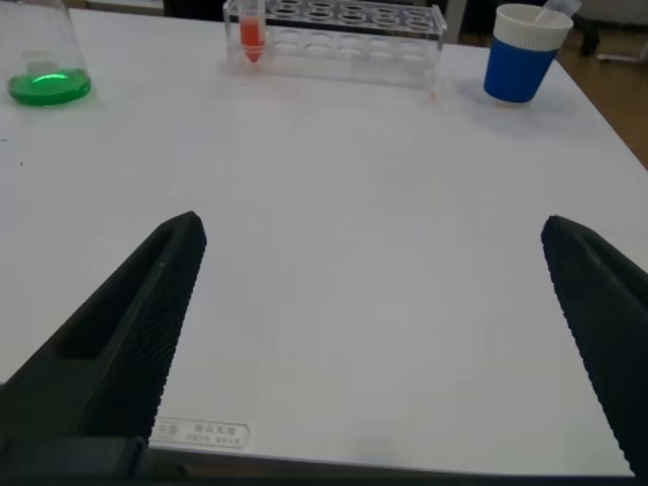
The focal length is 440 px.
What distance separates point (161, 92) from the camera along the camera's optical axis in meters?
0.468

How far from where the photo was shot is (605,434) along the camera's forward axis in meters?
0.225

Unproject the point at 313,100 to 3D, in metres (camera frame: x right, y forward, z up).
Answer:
(-0.010, 0.474, 0.153)

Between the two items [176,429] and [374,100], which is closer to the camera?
[176,429]

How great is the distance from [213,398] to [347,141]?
27.2cm

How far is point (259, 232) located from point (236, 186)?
0.058m

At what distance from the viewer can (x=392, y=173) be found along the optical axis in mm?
386

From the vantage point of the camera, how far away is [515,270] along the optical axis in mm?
309

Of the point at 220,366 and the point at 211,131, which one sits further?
the point at 211,131

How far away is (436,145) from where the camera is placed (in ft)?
1.392

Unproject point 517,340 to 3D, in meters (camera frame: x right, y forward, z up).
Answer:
(0.120, 0.266, -0.061)

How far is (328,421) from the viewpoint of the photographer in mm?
224

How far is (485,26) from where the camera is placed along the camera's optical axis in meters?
2.889

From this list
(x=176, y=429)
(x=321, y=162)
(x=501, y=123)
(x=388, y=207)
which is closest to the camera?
(x=176, y=429)

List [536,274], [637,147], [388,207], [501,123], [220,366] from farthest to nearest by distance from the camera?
[637,147]
[501,123]
[388,207]
[536,274]
[220,366]

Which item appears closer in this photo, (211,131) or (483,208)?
(483,208)

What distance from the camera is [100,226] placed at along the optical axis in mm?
319

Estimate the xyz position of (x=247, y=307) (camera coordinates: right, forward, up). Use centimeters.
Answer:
(-4.7, 27.5, -4.0)

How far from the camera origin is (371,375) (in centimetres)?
24.5

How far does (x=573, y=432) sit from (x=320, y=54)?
1.455ft

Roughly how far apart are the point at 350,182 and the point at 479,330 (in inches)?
6.51

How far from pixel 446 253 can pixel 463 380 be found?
0.102 m

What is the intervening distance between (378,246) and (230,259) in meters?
0.106
